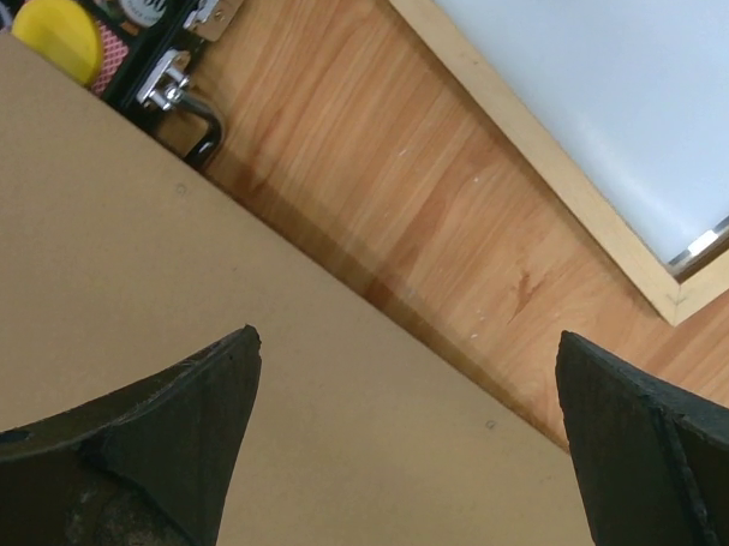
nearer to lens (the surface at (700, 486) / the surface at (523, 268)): The surface at (700, 486).
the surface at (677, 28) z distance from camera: 8.8 in.
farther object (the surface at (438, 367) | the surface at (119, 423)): The surface at (438, 367).
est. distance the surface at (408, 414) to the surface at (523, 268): 3.9 in.
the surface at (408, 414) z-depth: 10.8 in.
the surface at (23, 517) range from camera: 2.4 in.
